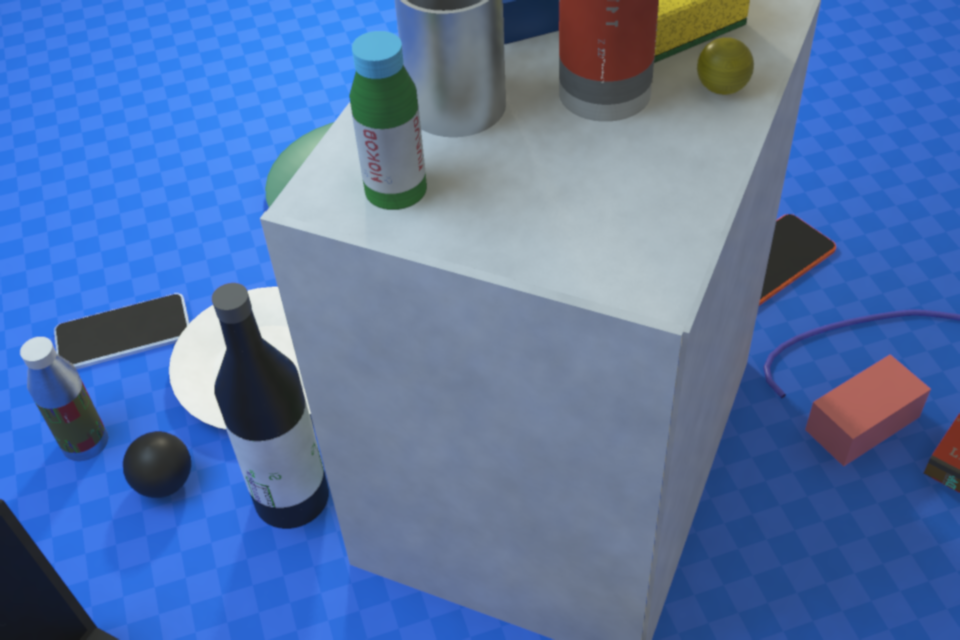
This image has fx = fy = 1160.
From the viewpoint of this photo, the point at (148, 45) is 1692 mm away.
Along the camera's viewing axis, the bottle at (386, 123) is 716 mm out.
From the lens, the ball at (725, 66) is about 805 mm away.
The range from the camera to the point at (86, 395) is 1172 mm.
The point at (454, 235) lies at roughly 753 mm from the camera.
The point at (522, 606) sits 1036 mm from the camera.
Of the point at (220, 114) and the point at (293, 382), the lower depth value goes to the point at (293, 382).
